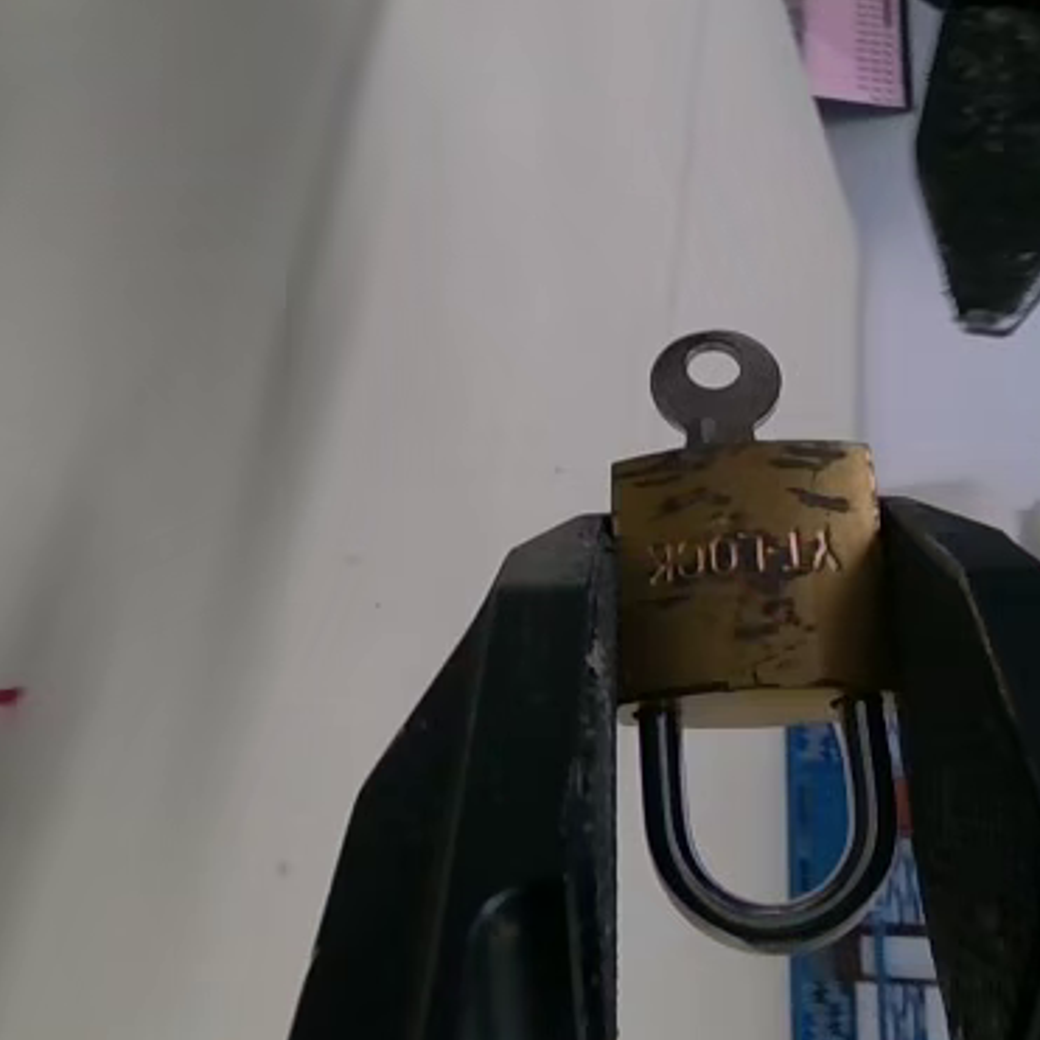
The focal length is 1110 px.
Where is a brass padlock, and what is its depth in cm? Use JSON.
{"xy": [747, 553], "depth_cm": 9.3}
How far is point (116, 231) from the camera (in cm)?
18.6
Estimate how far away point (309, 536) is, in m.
0.225
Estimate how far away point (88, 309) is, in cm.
17.9
